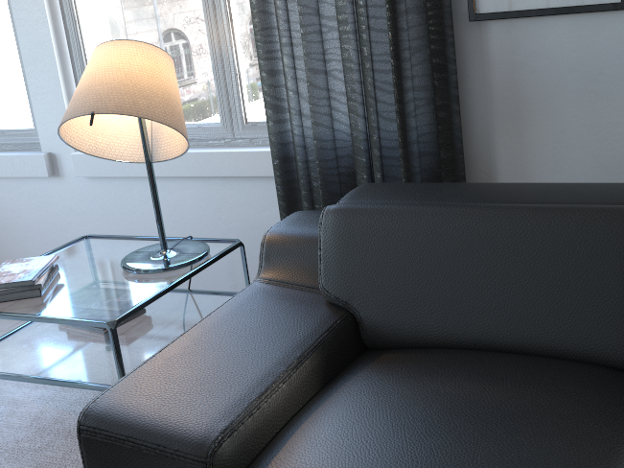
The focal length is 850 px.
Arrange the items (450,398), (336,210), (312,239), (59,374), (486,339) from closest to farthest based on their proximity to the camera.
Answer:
1. (450,398)
2. (486,339)
3. (336,210)
4. (312,239)
5. (59,374)

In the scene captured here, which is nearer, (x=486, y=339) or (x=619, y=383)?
(x=619, y=383)

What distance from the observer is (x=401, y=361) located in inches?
69.8

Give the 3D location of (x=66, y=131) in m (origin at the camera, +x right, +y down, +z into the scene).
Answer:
(-0.63, -0.26, 2.22)

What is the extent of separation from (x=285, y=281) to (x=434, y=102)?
703mm

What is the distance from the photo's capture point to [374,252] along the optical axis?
1863 mm

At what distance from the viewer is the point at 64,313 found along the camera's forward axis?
2117 millimetres

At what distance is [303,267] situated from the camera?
80.1 inches

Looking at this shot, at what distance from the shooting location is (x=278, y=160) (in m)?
2.59

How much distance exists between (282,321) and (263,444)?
1.17ft

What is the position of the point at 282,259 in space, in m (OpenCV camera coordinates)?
(-0.07, 0.06, 2.07)

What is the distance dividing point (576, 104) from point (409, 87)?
46cm

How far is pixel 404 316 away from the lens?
183cm

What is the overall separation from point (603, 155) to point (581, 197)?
1.77 feet

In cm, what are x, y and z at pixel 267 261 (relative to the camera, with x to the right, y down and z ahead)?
(-11, 7, 208)

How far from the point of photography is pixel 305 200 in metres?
2.60

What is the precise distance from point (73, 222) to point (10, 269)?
0.87 metres

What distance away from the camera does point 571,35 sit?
2.19 m

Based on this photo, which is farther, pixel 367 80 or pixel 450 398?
pixel 367 80

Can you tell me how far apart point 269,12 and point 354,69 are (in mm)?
313

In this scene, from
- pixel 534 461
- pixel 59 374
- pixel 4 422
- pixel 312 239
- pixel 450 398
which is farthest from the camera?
pixel 4 422

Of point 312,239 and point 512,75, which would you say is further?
point 512,75

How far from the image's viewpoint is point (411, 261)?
1.82m
